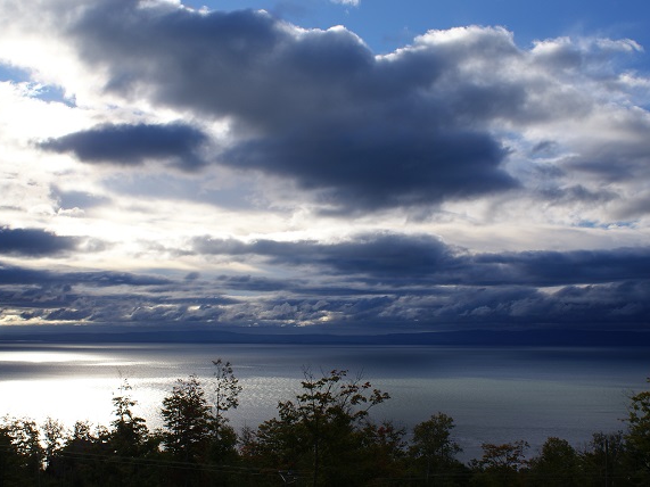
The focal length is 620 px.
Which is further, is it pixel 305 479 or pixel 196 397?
pixel 196 397

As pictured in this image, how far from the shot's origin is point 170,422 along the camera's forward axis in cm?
3564

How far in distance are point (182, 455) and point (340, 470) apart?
45.7ft

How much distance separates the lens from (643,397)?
28.2 meters

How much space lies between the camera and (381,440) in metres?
51.1

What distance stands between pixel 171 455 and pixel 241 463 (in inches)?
162

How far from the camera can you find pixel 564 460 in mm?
51445

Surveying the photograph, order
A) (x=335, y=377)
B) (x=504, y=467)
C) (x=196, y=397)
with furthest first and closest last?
(x=504, y=467) → (x=196, y=397) → (x=335, y=377)

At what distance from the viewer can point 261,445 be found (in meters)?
37.1

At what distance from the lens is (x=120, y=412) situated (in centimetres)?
3345

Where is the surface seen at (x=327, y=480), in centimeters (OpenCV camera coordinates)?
(9, 942, 2473)

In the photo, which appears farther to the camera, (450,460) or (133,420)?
(450,460)

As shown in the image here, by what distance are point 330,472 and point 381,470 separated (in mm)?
12447

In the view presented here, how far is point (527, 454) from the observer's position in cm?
7760

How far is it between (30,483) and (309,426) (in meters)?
19.0

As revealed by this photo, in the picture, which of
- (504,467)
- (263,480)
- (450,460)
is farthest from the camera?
(450,460)

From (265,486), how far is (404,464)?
68.7 ft

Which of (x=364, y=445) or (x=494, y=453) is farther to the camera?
(x=494, y=453)

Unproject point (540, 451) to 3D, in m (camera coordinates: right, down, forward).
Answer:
(26.31, 25.47, 76.09)

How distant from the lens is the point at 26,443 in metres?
36.9

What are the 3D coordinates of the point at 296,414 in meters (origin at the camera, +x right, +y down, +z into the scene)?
(-1.14, 6.91, 25.12)

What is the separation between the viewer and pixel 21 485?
110ft

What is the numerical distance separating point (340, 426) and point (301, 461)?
6867 millimetres
